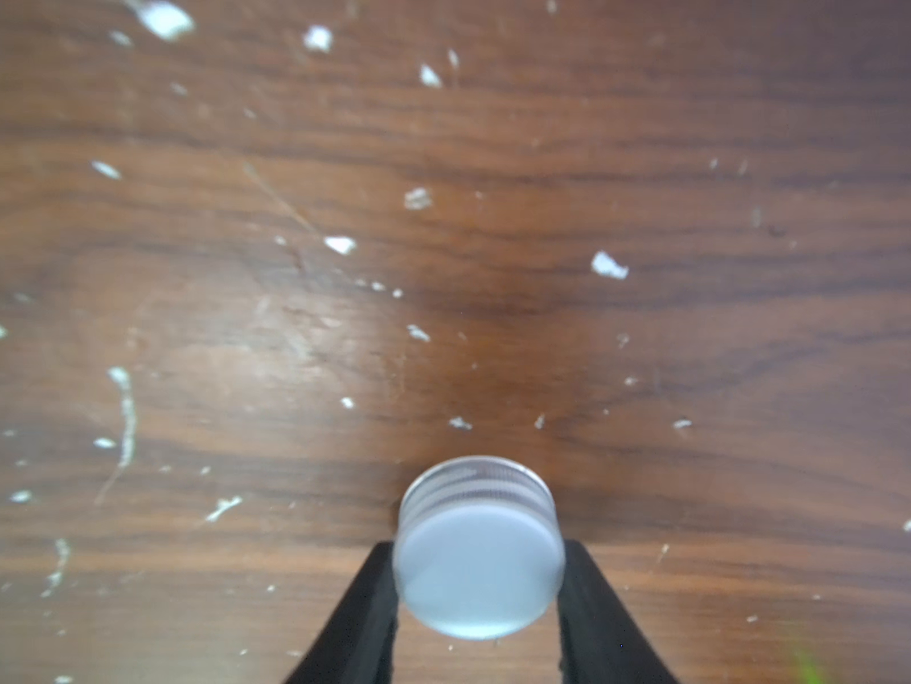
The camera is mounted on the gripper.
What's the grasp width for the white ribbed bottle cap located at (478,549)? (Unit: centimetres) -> It measures about 3.7 cm.
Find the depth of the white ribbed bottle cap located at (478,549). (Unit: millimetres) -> Approximately 84 mm.
